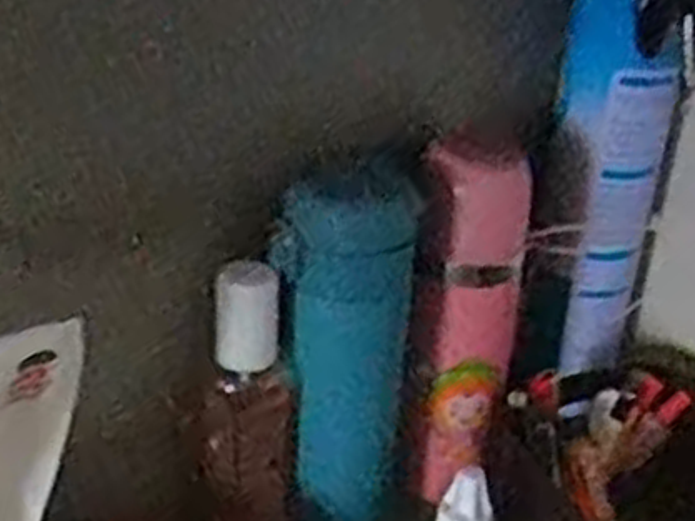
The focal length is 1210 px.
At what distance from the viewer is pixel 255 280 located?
1.895ft

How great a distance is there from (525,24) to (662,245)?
18.6 cm

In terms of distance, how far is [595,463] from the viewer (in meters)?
0.664

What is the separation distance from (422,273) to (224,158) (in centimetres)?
12.2

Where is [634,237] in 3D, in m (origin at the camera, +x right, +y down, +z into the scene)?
(0.168, -0.014, 0.705)

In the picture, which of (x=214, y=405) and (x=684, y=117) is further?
(x=684, y=117)

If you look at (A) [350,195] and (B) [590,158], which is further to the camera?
(B) [590,158]

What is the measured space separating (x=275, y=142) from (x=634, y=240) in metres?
0.252

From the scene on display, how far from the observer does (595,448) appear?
0.669 m

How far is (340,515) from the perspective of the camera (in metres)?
0.627

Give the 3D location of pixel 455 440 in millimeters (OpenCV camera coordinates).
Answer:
(60, 100, 664)

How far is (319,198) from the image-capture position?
0.571 meters

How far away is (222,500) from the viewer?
1.975 ft

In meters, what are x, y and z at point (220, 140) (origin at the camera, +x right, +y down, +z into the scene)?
(-0.056, -0.053, 0.557)

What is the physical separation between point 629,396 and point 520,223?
123 millimetres

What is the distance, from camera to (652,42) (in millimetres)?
622

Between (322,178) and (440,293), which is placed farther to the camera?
(440,293)

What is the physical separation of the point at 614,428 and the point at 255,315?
0.225 metres

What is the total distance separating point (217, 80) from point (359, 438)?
195 millimetres

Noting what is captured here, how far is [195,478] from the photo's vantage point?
59.6cm

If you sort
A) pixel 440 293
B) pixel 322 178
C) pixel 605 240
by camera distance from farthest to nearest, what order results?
pixel 605 240 → pixel 440 293 → pixel 322 178

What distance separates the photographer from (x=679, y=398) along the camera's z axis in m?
0.701

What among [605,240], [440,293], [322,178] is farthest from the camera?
[605,240]
